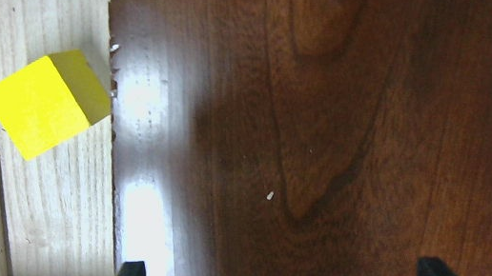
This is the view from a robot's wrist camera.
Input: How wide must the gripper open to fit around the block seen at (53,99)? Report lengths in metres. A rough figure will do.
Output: 0.07 m
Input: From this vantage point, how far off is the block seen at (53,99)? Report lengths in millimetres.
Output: 264 mm
